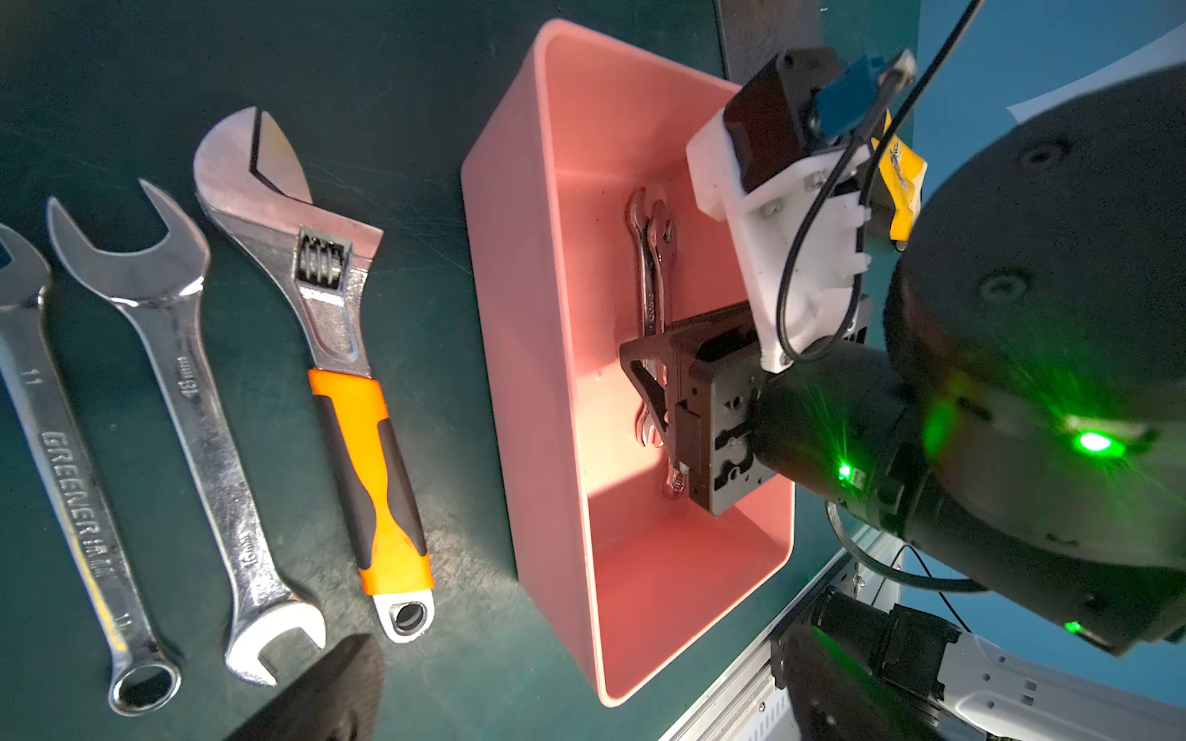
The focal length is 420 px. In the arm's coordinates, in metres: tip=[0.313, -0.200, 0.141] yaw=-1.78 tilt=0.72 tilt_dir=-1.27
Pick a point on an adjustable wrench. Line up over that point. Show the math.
Adjustable wrench: at (359, 449)
Going straight down, the gripper lands at: (421, 469)
Gap right in the picture ≈ -0.027 m
Gap up in the picture ≈ 0.017 m
Picture right, in the arm's axes = (cos(yaw), sin(yaw)) = (cos(-1.78), sin(-1.78)) = (-0.208, -0.978)
Picture up, in the arm's axes = (-sin(yaw), cos(yaw)) = (0.978, -0.208)
Move = gap right · picture right + gap up · picture up = -0.027 · (-0.208, -0.978) + 0.017 · (0.978, -0.208) = (0.022, 0.023) m
New position = tip + move = (0.313, -0.200) + (0.022, 0.023) = (0.335, -0.177) m
Distance to move = √(0.022² + 0.023²) = 0.032 m
Lined up already (within 0.02 m)? 0.032 ≥ 0.02, so no
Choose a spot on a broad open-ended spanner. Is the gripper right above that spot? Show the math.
Broad open-ended spanner: at (193, 397)
Going straight down, the gripper lands at: (421, 469)
Gap right in the picture ≈ -0.075 m
Gap up in the picture ≈ 0.040 m
Picture right, in the arm's axes = (cos(yaw), sin(yaw)) = (cos(-1.78), sin(-1.78)) = (-0.208, -0.978)
Picture up, in the arm's axes = (-sin(yaw), cos(yaw)) = (0.978, -0.208)
Move = gap right · picture right + gap up · picture up = -0.075 · (-0.208, -0.978) + 0.040 · (0.978, -0.208) = (0.055, 0.065) m
New position = tip + move = (0.313, -0.200) + (0.055, 0.065) = (0.368, -0.135) m
Distance to move = √(0.055² + 0.065²) = 0.085 m
Lined up (within 0.02 m)? 0.085 ≥ 0.02, so no
